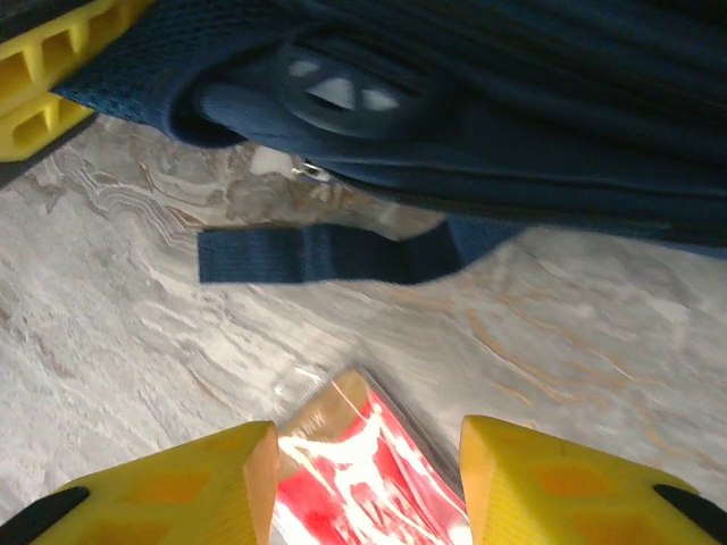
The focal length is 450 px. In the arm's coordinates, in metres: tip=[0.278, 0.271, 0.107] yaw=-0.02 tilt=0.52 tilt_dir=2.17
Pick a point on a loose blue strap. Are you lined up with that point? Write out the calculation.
Loose blue strap: at (308, 252)
Where the gripper would land: (438, 355)
Error right in the image: about -0.049 m
Error up in the image: about 0.042 m
Image right, in the arm's axes = (cos(yaw), sin(yaw)) = (cos(-0.02), sin(-0.02)) = (1.000, -0.020)
Image up, in the arm's axes = (-sin(yaw), cos(yaw)) = (0.020, 1.000)
Move = error right * image right + error up * image up = -0.049 * (1.000, -0.020) + 0.042 * (0.020, 1.000) = (-0.048, 0.043) m
New position = tip + move = (0.278, 0.271) + (-0.048, 0.043) = (0.230, 0.314) m
Length of the move = sqrt((-0.048)^2 + 0.043^2) = 0.064 m
Lined up (within 0.02 m)? 0.064 >= 0.02, so no
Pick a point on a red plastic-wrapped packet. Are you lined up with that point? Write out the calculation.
Red plastic-wrapped packet: at (364, 467)
Where the gripper would land: (438, 355)
Error right in the image: about -0.031 m
Error up in the image: about -0.049 m
Image right, in the arm's axes = (cos(yaw), sin(yaw)) = (cos(-0.02), sin(-0.02)) = (1.000, -0.020)
Image up, in the arm's axes = (-sin(yaw), cos(yaw)) = (0.020, 1.000)
Move = error right * image right + error up * image up = -0.031 * (1.000, -0.020) + (-0.049) * (0.020, 1.000) = (-0.032, -0.048) m
New position = tip + move = (0.278, 0.271) + (-0.032, -0.048) = (0.246, 0.223) m
Length of the move = sqrt((-0.032)^2 + (-0.048)^2) = 0.058 m
Lined up (within 0.02 m)? 0.058 >= 0.02, so no
